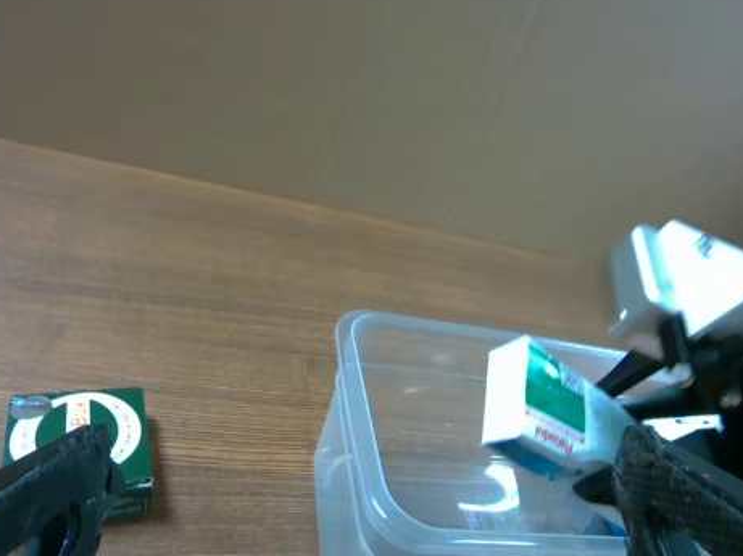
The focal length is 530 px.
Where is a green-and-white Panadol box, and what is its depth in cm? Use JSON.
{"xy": [556, 421], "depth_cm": 22.6}
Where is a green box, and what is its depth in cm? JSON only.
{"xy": [110, 408], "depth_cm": 26.6}
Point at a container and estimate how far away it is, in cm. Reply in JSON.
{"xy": [421, 493], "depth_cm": 30.9}
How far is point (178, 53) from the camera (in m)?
0.505
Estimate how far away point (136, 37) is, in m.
0.492
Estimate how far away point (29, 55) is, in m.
0.488
